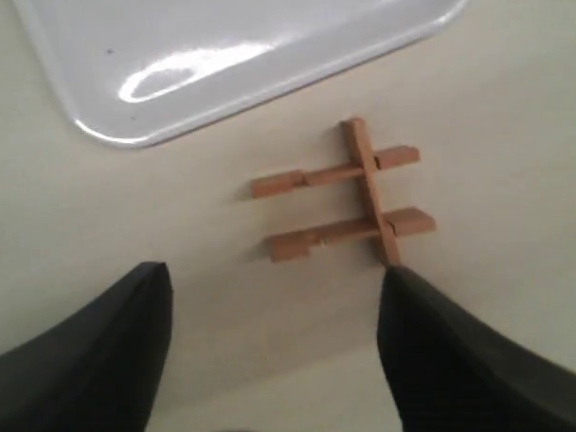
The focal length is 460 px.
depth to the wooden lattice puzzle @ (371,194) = 8 in
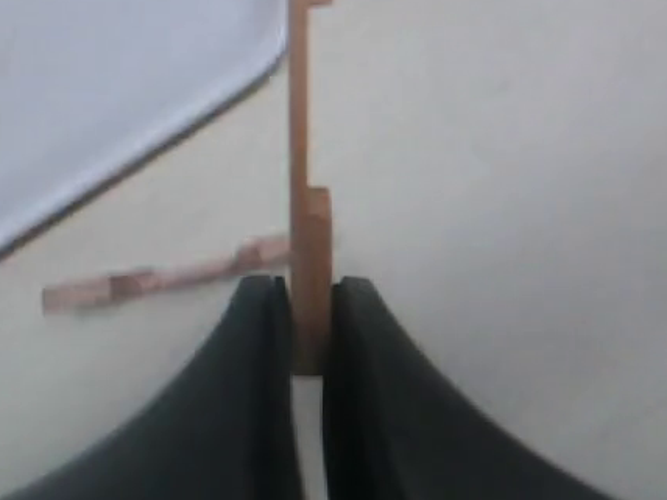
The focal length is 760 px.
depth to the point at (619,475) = 9 in
